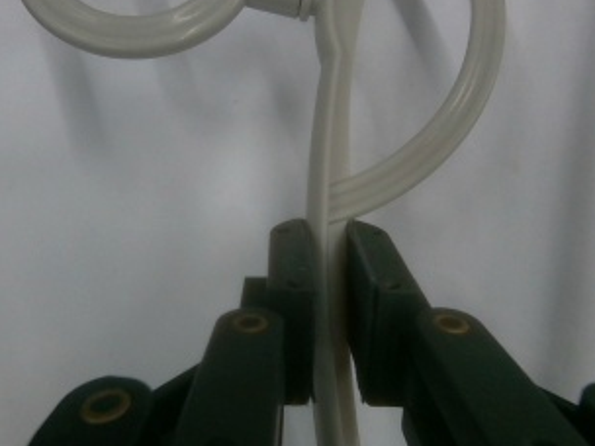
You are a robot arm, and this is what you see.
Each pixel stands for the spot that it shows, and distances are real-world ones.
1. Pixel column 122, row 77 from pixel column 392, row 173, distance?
Approx. 11.1 centimetres.
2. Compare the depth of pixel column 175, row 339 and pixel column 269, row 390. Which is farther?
Pixel column 175, row 339.
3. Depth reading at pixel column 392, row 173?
Approx. 8.9 centimetres.
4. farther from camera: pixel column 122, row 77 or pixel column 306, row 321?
Pixel column 122, row 77.
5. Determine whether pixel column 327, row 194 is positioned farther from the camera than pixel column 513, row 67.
No.
